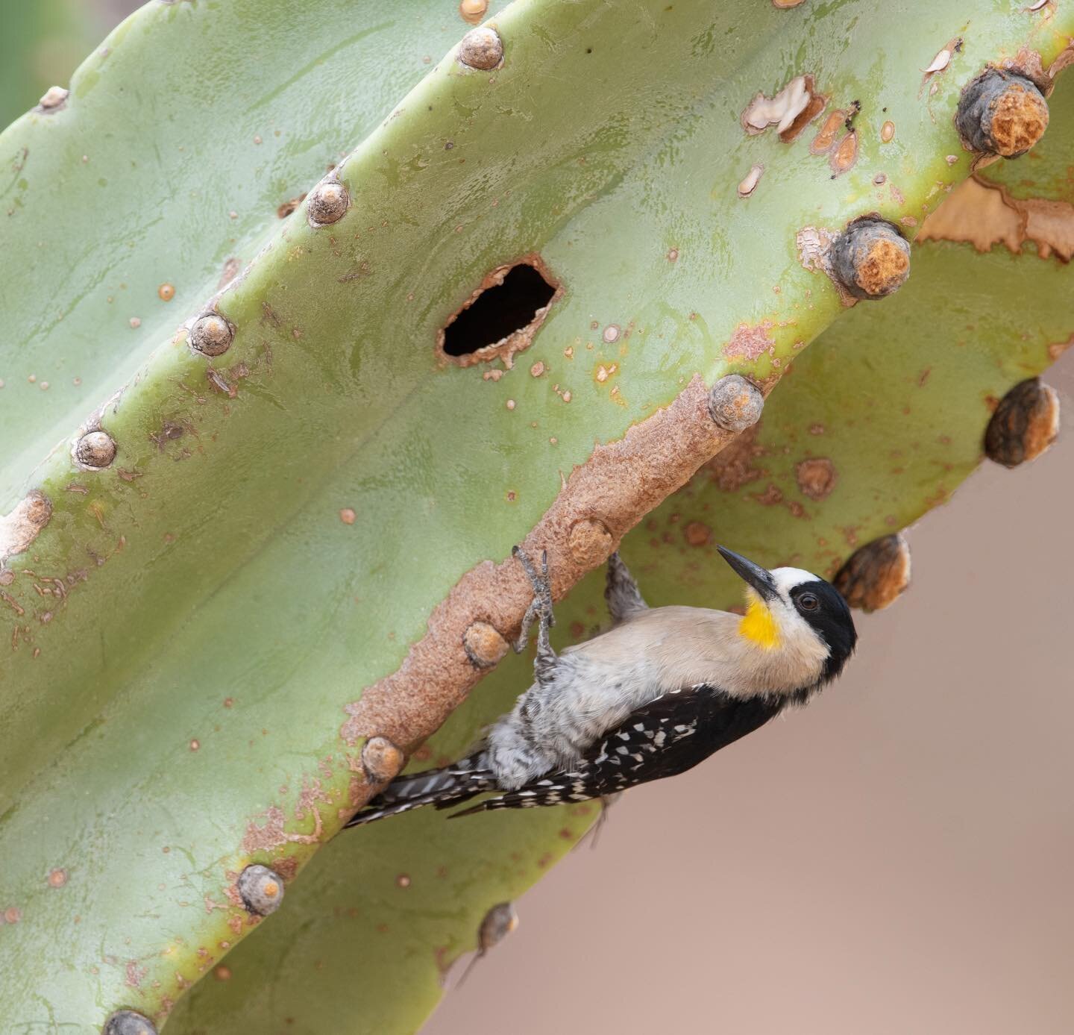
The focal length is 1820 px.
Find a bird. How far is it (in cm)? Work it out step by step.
Position in the image: (642, 692)
Opposite edges: (350, 821), (844, 602)
Apparent span = √((844 − 350)² + (821 − 602)²) = 540 px
Actual span ≈ 14.8 cm
Distance from the camera = focal length × actual span ÷ apparent span = 1820 × 14.8 ÷ 540 = 49.9 cm
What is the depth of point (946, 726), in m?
0.600
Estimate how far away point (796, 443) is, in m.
0.468
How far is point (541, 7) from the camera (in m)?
0.373
